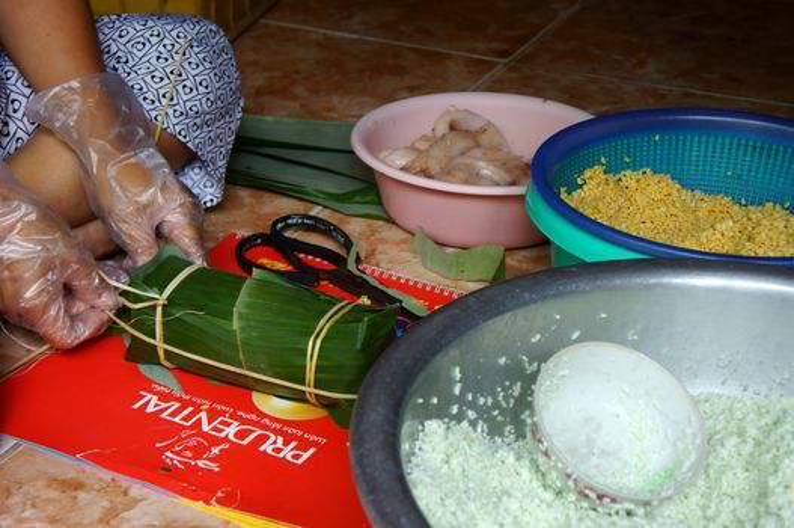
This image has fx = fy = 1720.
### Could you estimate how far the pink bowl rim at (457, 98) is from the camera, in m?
Roughly 1.599 meters.

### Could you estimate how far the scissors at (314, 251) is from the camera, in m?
Roughly 1.407 meters.

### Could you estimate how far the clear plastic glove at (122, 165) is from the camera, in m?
Roughly 1.345 meters.

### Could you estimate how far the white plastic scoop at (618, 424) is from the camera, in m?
Roughly 1.079 meters.

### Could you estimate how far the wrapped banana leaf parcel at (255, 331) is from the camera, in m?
Roughly 1.249 meters.

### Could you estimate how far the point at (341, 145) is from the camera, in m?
Roughly 1.674 meters.

